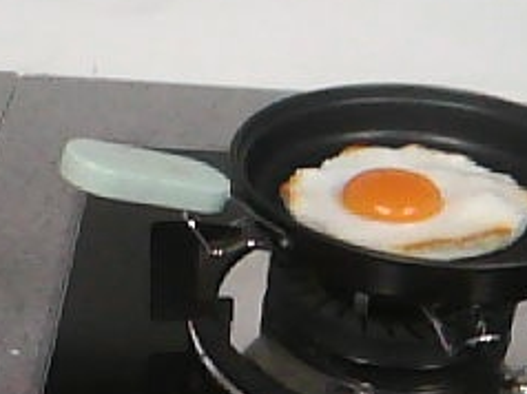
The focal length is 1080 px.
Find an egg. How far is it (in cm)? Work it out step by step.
Pixel: (417, 200)
Endpoints: (291, 176), (525, 223)
Span in pixels = √((525 − 291)² + (223 − 176)²) = 239 px
Actual span ≈ 9.9 cm
Depth = focal length × actual span / span in pixels = 1080 × 9.9 / 239 = 44.7 cm
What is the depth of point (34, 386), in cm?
45.3
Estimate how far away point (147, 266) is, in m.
0.529
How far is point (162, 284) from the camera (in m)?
0.461
